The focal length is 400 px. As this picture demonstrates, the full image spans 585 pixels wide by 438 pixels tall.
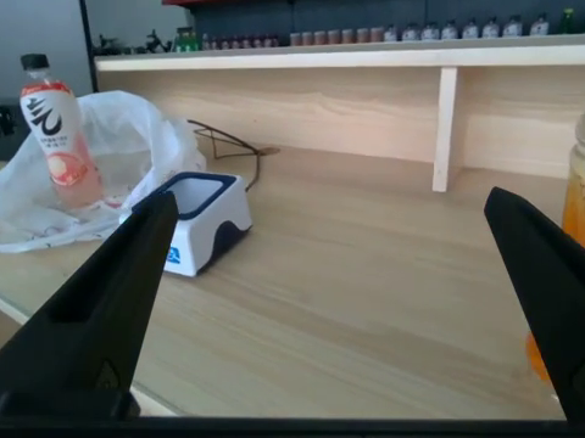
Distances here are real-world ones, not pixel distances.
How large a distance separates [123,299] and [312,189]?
51.9cm

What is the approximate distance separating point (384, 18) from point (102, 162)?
5.896 feet

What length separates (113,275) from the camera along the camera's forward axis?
0.09 metres

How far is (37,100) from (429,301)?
1.874ft

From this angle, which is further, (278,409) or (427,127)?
(427,127)

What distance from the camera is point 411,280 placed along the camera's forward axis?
0.38m

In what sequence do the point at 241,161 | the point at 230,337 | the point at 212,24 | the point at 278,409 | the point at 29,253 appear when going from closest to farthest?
the point at 278,409 < the point at 230,337 < the point at 29,253 < the point at 241,161 < the point at 212,24

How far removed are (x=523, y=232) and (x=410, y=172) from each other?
1.740ft

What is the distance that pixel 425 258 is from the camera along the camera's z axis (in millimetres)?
408

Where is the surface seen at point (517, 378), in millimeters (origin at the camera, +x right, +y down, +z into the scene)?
(158, 113, 272)

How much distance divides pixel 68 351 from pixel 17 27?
111.0cm

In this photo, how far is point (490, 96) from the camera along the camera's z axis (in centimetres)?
54.4

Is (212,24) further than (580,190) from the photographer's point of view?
Yes

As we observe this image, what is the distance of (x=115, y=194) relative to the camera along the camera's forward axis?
2.158 feet

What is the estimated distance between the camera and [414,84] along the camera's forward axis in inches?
23.51

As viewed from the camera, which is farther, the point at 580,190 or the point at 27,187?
the point at 27,187

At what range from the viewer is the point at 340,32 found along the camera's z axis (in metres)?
2.03

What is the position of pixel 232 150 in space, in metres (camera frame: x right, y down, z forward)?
(-0.121, -0.139, 0.816)

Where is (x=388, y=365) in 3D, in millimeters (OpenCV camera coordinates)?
(73, 111, 297)

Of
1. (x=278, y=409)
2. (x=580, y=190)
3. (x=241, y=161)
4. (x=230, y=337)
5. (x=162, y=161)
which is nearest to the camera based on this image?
(x=580, y=190)

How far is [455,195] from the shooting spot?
20.59 inches

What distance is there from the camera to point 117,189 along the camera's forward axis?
2.215 ft

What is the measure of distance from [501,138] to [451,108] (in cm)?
13.3
